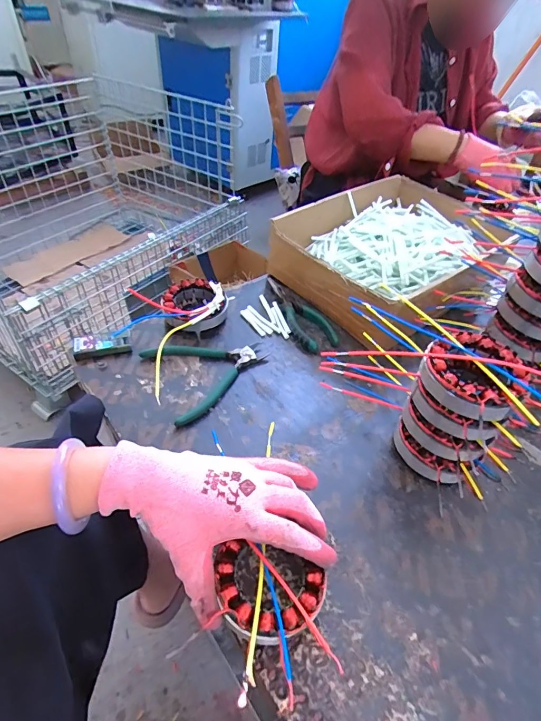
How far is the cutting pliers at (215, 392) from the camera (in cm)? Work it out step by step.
Edges: (144, 359), (262, 359)
Real size across the line of sight: about 14.4 cm
Apparent size = 262 - 144 = 118 px
Focal length: about 400 px
Depth = focal length * real size / apparent size = 400 * 14.4 / 118 = 48.8 cm
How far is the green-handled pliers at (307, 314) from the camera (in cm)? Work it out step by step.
Edges: (267, 277), (337, 347)
Real size across the line of sight: about 14.2 cm
Apparent size = sqrt((337 - 267)^2 + (347 - 277)^2) = 99 px
Depth = focal length * real size / apparent size = 400 * 14.2 / 99 = 57.4 cm
